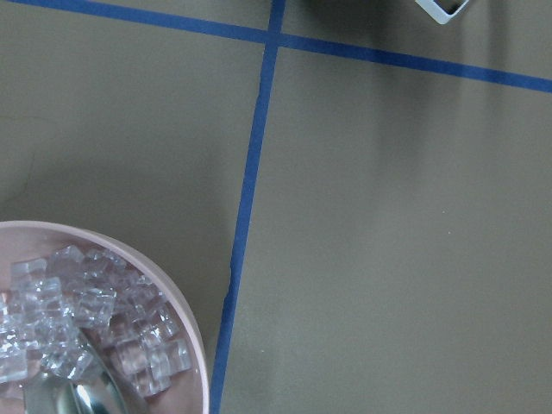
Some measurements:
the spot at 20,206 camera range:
12.3 inches
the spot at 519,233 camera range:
12.6 inches
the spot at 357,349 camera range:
12.7 inches
